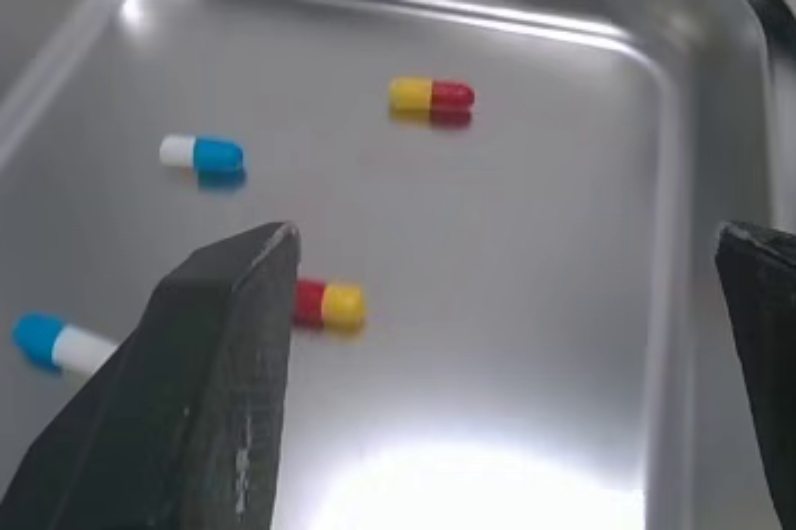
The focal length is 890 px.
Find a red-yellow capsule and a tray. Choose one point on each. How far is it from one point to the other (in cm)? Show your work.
Red-yellow capsule: at (414, 93), depth ≈ 22.7 cm
Tray: at (525, 486), depth ≈ 16.5 cm
Gap across the image ≈ 8.1 cm
Depth gap = 22.7 - 16.5 = 6.2 cm
Total distance = sqrt(gap across the image^2 + depth gap^2) = sqrt(8.1^2 + 6.2^2) = 10.2 cm
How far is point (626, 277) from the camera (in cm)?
19.8
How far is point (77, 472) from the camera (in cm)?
6.2
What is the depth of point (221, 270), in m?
0.082
